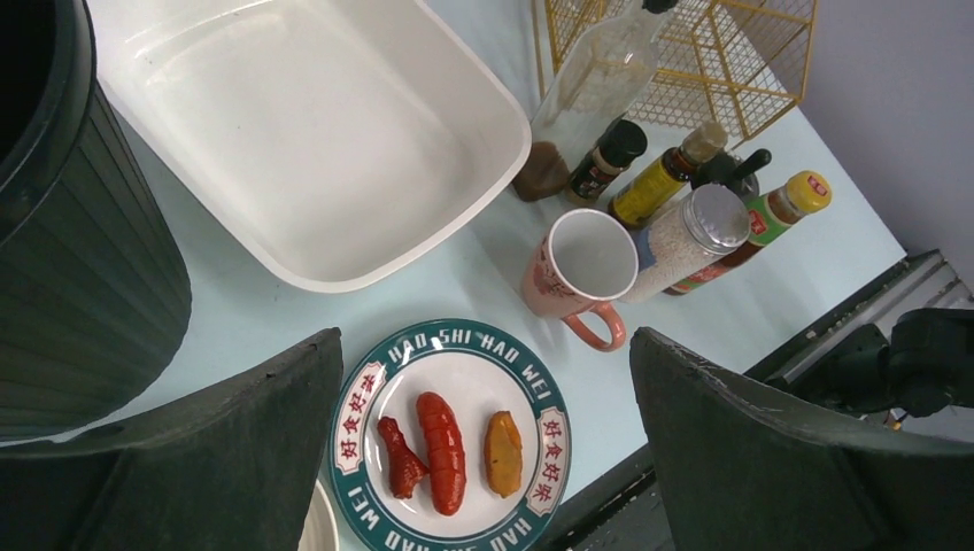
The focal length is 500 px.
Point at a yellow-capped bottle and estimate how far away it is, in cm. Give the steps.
Location: (661, 180)
Edges: (656, 160), (681, 186)
Size in pixels = √((681 - 656)² + (186 - 160)²) = 36 px
True size ≈ 3.5 cm
Distance = focal length · true size / size in pixels = 500 · 3.5 / 36 = 48.6 cm
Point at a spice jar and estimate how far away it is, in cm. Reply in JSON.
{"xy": [701, 230], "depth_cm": 39.0}
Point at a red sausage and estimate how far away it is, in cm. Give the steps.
Location: (438, 421)
Edges: (433, 392), (455, 512)
Size in pixels = √((455 - 433)² + (512 - 392)²) = 122 px
True size ≈ 9.2 cm
Distance = focal length · true size / size in pixels = 500 · 9.2 / 122 = 37.7 cm
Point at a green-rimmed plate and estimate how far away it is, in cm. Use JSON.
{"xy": [455, 358], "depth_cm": 43.6}
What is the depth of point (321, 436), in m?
0.130
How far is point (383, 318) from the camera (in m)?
0.440
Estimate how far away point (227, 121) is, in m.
0.461
